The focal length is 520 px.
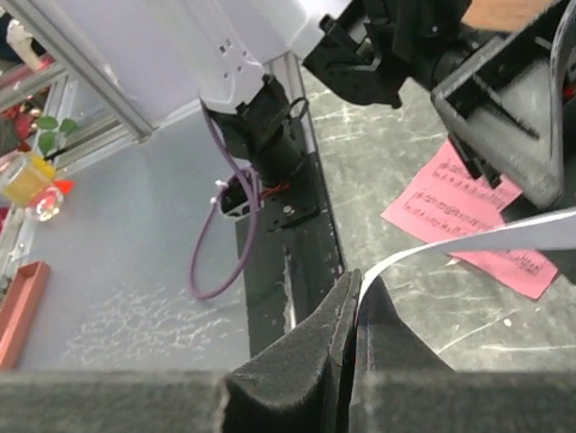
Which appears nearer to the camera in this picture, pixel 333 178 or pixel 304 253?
pixel 304 253

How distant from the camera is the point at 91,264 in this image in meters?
0.807

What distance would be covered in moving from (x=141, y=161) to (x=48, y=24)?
9.23 inches

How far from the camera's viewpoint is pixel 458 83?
26.2 centimetres

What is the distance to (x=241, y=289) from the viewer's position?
62.7 cm

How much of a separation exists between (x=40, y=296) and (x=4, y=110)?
762 mm

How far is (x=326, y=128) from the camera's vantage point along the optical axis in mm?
743

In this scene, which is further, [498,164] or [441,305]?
[441,305]

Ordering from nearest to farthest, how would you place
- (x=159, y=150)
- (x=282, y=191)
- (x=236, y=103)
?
(x=236, y=103), (x=282, y=191), (x=159, y=150)

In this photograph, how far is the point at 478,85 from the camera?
260mm

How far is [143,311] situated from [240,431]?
2.229 feet

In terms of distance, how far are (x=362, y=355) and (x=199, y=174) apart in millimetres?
749

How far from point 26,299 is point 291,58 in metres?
0.545

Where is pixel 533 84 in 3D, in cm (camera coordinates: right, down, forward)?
(12.7, -6.9, 25.2)

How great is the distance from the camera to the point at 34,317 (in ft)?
2.606

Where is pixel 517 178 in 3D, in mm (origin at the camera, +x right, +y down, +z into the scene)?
(111, -19, 237)

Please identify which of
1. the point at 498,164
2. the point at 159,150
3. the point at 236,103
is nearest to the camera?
the point at 498,164

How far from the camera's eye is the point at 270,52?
3.008ft

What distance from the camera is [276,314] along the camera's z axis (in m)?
0.576

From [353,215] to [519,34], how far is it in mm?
373

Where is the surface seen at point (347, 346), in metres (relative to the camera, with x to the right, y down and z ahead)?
(0.011, 0.022, 0.090)

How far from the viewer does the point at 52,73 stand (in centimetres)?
132.3
